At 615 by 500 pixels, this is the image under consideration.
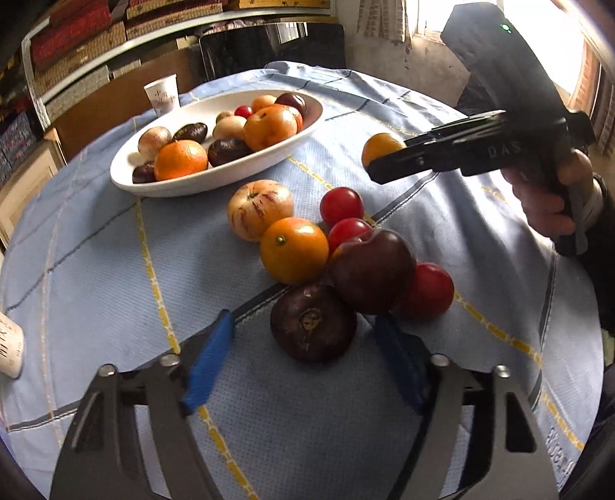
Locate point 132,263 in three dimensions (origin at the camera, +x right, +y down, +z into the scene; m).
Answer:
(-0.136, 0.008, 0.152)

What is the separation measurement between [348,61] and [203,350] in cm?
189.7

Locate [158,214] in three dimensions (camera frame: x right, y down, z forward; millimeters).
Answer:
(-132, -36, 183)

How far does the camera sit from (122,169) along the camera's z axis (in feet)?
0.627

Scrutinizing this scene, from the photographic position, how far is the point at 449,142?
0.329 ft

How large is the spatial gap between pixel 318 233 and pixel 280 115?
0.110 meters

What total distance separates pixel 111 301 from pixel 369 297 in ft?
0.582

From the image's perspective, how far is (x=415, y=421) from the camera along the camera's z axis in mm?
84

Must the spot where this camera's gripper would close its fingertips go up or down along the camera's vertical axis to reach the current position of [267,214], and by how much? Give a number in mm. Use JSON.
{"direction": "up", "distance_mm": 58}

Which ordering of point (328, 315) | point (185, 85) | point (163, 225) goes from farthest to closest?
point (185, 85) > point (163, 225) > point (328, 315)

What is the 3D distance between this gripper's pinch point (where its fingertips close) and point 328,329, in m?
0.030

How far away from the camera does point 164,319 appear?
12.6cm

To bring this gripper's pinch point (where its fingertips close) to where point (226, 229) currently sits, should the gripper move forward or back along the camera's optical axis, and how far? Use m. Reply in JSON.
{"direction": "forward", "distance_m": 0.038}

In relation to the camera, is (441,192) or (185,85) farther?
(185,85)

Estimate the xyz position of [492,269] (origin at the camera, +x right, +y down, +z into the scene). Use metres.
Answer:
(0.135, 0.011, 0.131)

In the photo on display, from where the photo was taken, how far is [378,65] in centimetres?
116.5

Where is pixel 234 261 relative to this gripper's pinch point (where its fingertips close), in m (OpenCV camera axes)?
(-0.045, -0.030, 0.020)

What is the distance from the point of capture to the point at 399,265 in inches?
3.65

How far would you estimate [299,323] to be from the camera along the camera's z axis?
10.5 centimetres

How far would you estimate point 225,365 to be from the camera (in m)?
0.111

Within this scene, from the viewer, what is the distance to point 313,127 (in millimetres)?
184

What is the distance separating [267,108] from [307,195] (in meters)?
0.084

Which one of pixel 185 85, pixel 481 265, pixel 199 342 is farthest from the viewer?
pixel 185 85

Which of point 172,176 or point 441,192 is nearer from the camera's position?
point 172,176

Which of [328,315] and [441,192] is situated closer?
[328,315]

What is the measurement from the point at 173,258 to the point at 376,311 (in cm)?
14.0
